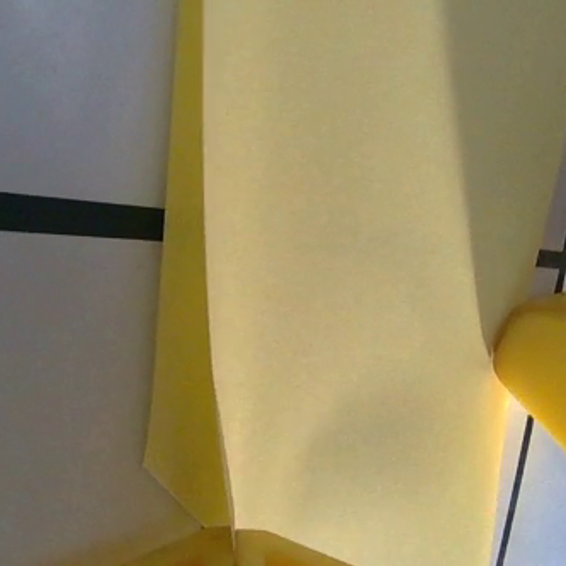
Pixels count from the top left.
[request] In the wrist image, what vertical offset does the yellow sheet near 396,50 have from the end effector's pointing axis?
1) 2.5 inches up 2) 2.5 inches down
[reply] 1) 2.5 inches up
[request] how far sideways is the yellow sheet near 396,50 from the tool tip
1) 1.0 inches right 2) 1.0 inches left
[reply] 1) 1.0 inches right
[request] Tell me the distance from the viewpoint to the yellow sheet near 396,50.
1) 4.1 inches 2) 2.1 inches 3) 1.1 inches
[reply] 1) 4.1 inches
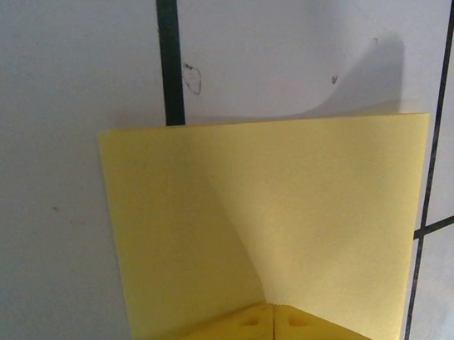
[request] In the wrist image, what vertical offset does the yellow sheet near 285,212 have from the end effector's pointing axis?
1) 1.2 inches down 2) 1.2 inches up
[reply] 2) 1.2 inches up
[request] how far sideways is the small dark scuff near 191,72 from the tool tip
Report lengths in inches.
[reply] 0.6 inches left.
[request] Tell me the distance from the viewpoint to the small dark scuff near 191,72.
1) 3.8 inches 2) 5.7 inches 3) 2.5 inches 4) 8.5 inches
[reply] 3) 2.5 inches
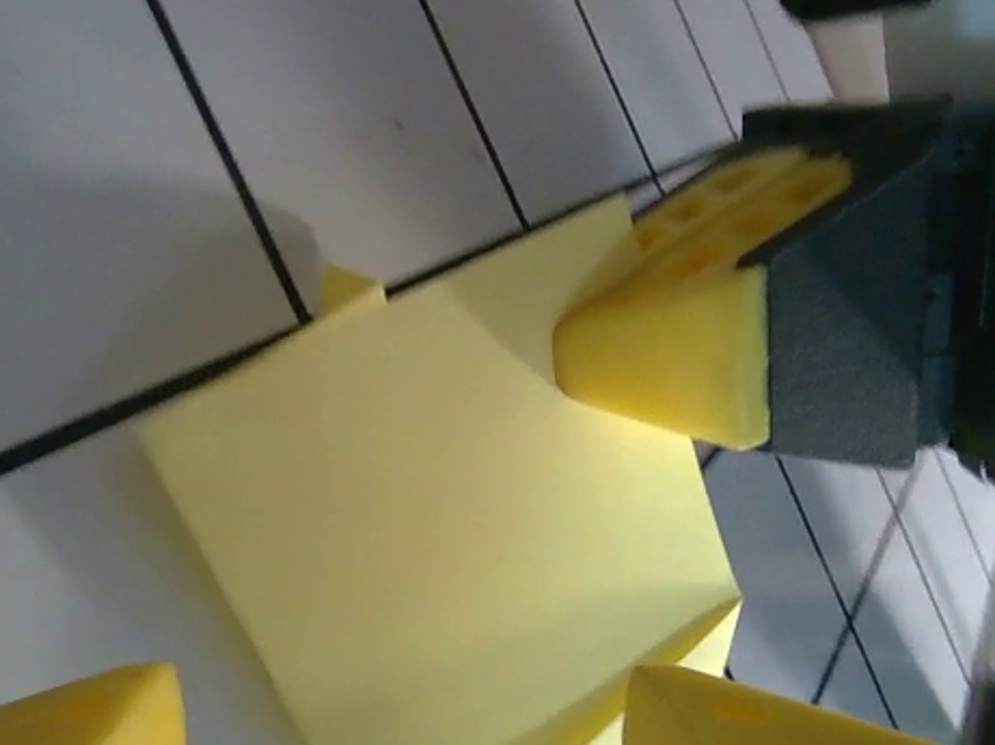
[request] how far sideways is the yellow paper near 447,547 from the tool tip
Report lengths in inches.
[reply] 0.4 inches right.
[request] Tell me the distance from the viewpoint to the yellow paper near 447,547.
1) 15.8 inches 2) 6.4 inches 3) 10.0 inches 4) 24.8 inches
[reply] 2) 6.4 inches
